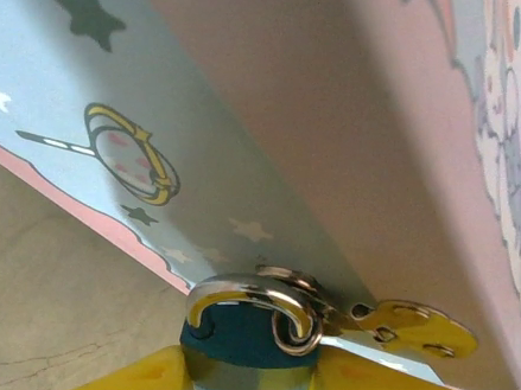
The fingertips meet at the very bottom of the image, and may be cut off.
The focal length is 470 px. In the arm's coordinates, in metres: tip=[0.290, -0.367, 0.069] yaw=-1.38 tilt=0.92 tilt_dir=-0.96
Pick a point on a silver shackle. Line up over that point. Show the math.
Silver shackle: at (233, 294)
Where the gripper would land: (252, 374)
Offset right in the image ≈ -0.010 m
Offset up in the image ≈ 0.020 m
Image right, in the arm's axes = (cos(yaw), sin(yaw)) = (cos(-1.38), sin(-1.38)) = (0.190, -0.982)
Image up, in the arm's axes = (-sin(yaw), cos(yaw)) = (0.982, 0.190)
Move = offset right × image right + offset up × image up = -0.010 × (0.190, -0.982) + 0.020 × (0.982, 0.190) = (0.018, 0.014) m
Goal = tip + move = (0.290, -0.367) + (0.018, 0.014) = (0.308, -0.353) m
Distance to move = √(0.018² + 0.014²) = 0.023 m
Lined up before moving (within 0.02 m)? 0.023 ≥ 0.02, so no
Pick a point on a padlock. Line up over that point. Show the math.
Padlock: at (241, 343)
Where the gripper would land: (252, 374)
Offset right in the image ≈ -0.008 m
Offset up in the image ≈ 0.011 m
Image right, in the arm's axes = (cos(yaw), sin(yaw)) = (cos(-1.38), sin(-1.38)) = (0.190, -0.982)
Image up, in the arm's axes = (-sin(yaw), cos(yaw)) = (0.982, 0.190)
Move = offset right × image right + offset up × image up = -0.008 × (0.190, -0.982) + 0.011 × (0.982, 0.190) = (0.009, 0.010) m
Goal = tip + move = (0.290, -0.367) + (0.009, 0.010) = (0.299, -0.357) m
Distance to move = √(0.009² + 0.010²) = 0.013 m
Lined up before moving (within 0.02 m)? 0.013 < 0.02, so yes
